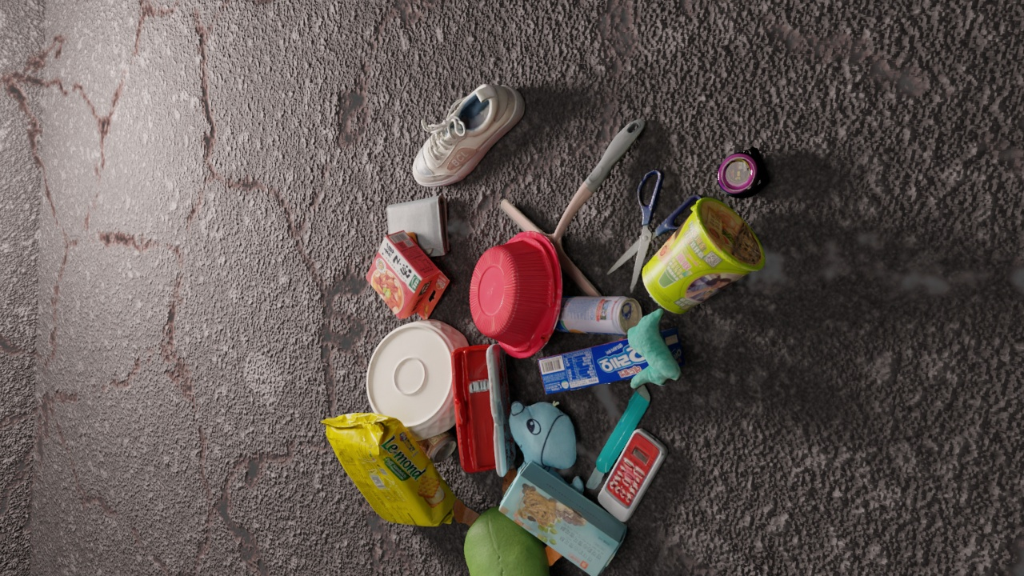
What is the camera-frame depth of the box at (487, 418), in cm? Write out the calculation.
Opposite edges: (475, 345), (489, 470)
True span parallel to the image plane: about 19.6 cm
Span in the image = sqrt((489 - 475)^2 + (470 - 345)^2) = 126 px
Focal length: about 730 px
Depth = focal length * true span / span in the image = 730 * 19.6 / 126 = 113.6 cm
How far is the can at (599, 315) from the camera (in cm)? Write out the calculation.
Opposite edges: (559, 316), (642, 316)
True span parallel to the image plane: about 11.7 cm
Span in the image = 642 - 559 = 83 px
Depth = focal length * true span / span in the image = 730 * 11.7 / 83 = 102.9 cm
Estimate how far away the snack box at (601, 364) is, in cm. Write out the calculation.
Opposite edges: (542, 378), (681, 346)
True span parallel to the image plane: about 20.0 cm
Span in the image = sqrt((681 - 542)^2 + (378 - 346)^2) = 143 px
Depth = focal length * true span / span in the image = 730 * 20.0 / 143 = 102.1 cm
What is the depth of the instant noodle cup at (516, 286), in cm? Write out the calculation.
Opposite edges: (521, 231), (521, 358)
True span parallel to the image plane: about 18.8 cm
Span in the image = 358 - 231 = 127 px
Depth = focal length * true span / span in the image = 730 * 18.8 / 127 = 108.1 cm
